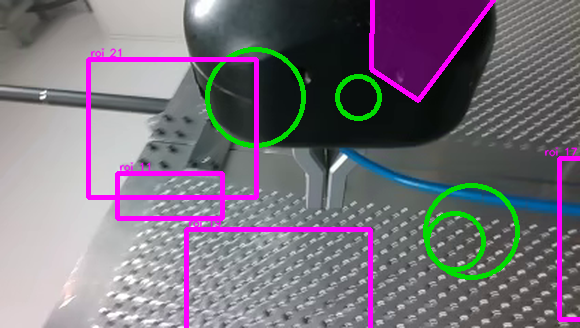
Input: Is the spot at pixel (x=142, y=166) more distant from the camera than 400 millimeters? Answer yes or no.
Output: Yes
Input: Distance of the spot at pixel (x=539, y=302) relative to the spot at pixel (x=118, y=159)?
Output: Approx. 1694 millimeters
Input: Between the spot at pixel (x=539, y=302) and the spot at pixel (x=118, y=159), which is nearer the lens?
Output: The spot at pixel (x=539, y=302)
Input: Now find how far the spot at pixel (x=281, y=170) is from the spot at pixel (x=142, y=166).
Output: Approx. 192 millimeters
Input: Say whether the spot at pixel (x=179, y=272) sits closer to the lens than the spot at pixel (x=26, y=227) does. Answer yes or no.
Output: Yes
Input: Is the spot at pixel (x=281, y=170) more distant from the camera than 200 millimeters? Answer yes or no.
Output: Yes
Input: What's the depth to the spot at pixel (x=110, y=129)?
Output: Approx. 1901 millimeters
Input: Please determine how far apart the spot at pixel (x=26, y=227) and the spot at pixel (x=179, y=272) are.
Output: Approx. 1445 millimeters
